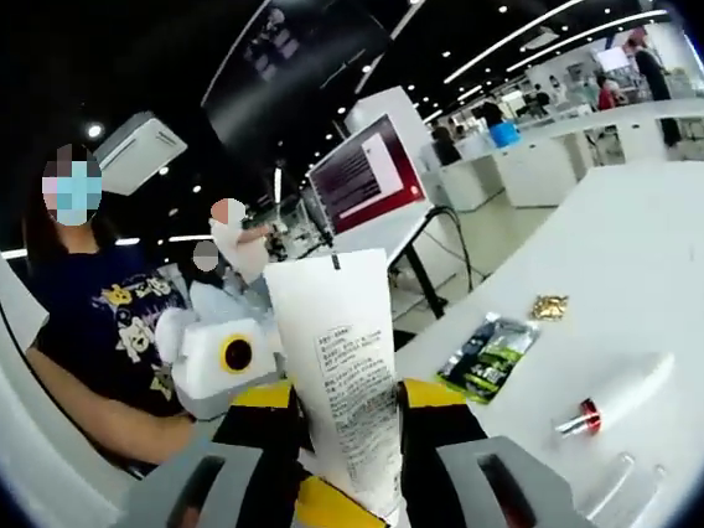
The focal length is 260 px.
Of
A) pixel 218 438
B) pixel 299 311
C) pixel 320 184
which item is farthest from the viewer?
pixel 320 184

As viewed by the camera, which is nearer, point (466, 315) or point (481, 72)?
point (466, 315)

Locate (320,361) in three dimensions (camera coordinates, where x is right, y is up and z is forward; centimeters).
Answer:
(-1.1, -3.4, 8.7)

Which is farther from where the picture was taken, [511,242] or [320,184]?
[511,242]

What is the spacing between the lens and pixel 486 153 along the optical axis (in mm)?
2567

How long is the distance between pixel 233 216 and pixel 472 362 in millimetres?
2202

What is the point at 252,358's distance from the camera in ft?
0.540

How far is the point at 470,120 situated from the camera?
4.383 meters

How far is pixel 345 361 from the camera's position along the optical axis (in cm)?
9.0

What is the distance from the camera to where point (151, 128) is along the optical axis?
1539 mm

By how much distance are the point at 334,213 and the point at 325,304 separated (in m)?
0.696

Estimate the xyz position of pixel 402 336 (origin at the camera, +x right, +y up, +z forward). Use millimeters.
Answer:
(339, -488, 1700)

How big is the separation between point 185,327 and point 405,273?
201.8 cm

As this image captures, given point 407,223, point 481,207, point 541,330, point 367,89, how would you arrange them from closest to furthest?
point 541,330
point 407,223
point 481,207
point 367,89

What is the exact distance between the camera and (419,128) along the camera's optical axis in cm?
414.1

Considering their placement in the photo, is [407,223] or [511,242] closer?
[407,223]

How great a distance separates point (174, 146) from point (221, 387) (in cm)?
293.4

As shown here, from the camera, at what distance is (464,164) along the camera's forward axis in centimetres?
320.2

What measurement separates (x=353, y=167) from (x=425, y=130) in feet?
14.154

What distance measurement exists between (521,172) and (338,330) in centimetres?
297.7

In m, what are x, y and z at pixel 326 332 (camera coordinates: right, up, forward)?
(-0.009, -0.024, 0.088)

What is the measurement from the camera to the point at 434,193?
160.03 inches

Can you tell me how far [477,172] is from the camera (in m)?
3.269
